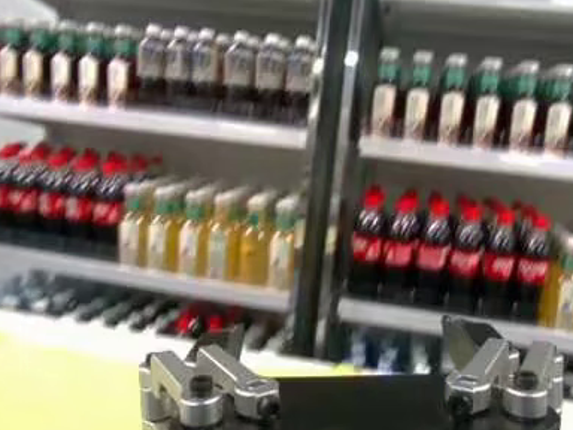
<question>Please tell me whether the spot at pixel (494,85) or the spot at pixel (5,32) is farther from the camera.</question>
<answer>the spot at pixel (5,32)</answer>
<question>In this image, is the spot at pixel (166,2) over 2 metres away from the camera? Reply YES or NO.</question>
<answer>NO</answer>
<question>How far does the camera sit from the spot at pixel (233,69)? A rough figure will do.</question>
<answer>0.86 metres</answer>
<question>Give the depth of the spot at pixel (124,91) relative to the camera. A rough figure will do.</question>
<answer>0.92 metres</answer>
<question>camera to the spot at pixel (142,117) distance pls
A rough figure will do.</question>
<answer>0.88 metres</answer>
